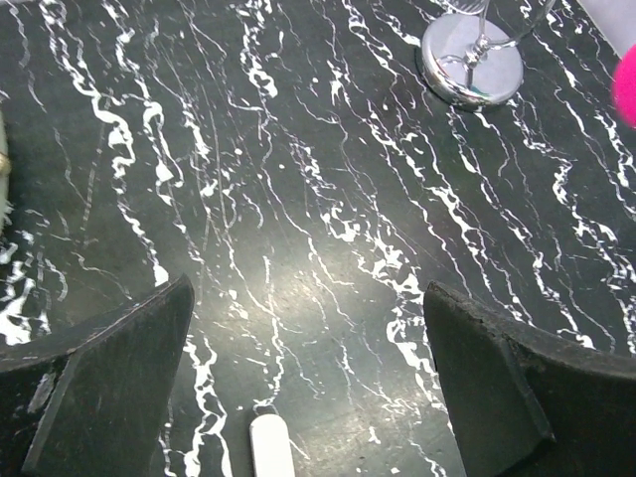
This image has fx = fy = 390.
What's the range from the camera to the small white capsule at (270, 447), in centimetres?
roughly 30.2 centimetres

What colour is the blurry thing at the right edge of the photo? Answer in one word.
Pink

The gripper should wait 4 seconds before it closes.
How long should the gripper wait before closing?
4 seconds

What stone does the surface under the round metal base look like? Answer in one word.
Marble

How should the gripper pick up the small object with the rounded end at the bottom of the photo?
Close the fingers gently on its two long sides so it doesn't roll or slip.

